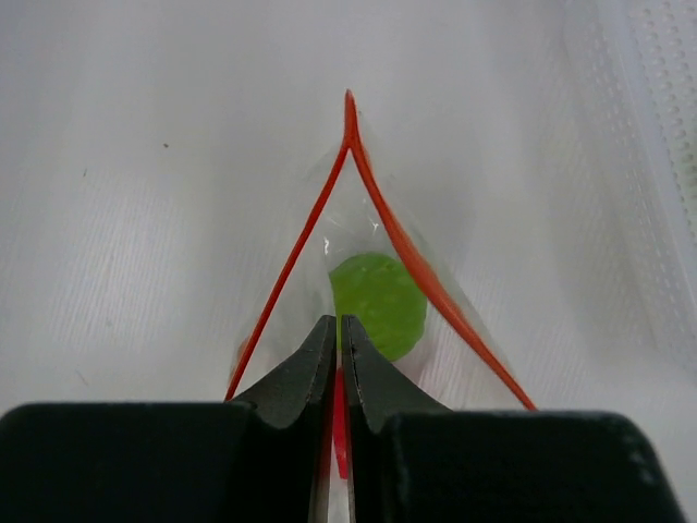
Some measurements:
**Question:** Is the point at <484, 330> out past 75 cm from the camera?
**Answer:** No.

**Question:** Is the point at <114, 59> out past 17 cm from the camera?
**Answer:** Yes.

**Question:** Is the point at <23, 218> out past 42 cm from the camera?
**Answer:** No.

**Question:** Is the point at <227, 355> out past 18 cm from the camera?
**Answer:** Yes.

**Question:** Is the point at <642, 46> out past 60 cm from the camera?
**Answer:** No.

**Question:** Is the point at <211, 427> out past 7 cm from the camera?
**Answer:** No.

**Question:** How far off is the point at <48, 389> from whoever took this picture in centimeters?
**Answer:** Approximately 32.9 cm.

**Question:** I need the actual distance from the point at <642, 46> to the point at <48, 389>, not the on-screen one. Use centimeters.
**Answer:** Approximately 52.7 cm.

